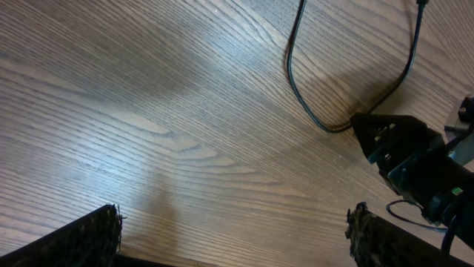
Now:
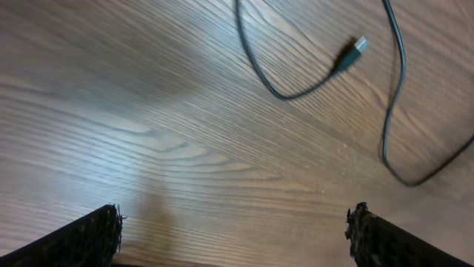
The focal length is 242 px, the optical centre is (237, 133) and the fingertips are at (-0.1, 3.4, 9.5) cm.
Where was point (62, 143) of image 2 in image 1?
[92, 138]
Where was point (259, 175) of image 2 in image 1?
[261, 179]
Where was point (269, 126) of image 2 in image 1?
[272, 134]
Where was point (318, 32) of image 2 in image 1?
[318, 54]
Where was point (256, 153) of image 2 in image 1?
[260, 158]
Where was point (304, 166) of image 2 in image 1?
[303, 173]
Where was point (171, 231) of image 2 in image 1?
[177, 228]
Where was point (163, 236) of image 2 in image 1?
[169, 232]
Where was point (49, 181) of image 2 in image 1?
[75, 172]
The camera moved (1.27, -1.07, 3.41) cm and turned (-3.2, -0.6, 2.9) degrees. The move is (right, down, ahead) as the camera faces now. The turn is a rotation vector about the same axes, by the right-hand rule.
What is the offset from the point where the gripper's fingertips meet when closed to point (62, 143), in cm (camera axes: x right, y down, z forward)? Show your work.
Match in image 1: (92, 138)
Lens distortion: small
Without the rotation = (92, 138) rotated by (3.2, 0.6, -2.9) degrees = (96, 132)
Disparity in x = 96 − 62 = 34 px
Pixels from centre = 96 − 237 = -141 px
Depth = (focal length × move right − pixels from centre × move ahead) ÷ disparity = (242 × 1.27 − (-141) × 3.41) ÷ 34 = (307.34 − (-480.81)) ÷ 34 = 788.15 ÷ 34 = 23.2 cm
Right of the camera ≈ -17.1 cm
Down from the camera ≈ 0.9 cm
Offset = (right, down, depth) − fingertips = (-17.1, 0.9, 23.2) − (-0.1, 3.4, 9.5) = (-17.0, -2.5, 13.7) cm
Would the fingertips close on that exact spot? no
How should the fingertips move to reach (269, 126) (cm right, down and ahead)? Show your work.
Match in image 1: (272, 134)
Lens distortion: small
Without the rotation = (272, 134) rotated by (3.2, 0.6, -2.9) degrees = (274, 119)
Disparity in y = 119 − 126 = -7 px, too small to triangulate
Estimated depth ≈ 28.8 cm
Right of the camera = (x − centre x) × depth ÷ focal length = (269 − 237) × 28.8 ÷ 242 = 3.8 cm
Down from the camera = (y − centre y) × depth ÷ focal length = (126 − 133) × 28.8 ÷ 242 = -0.8 cm
Offset = (right, down, depth) − fingertips = (3.8, -0.8, 28.8) − (-0.1, 3.4, 9.5) = (3.9, -4.2, 19.3) cm
Would the fingertips close on that exact spot? no
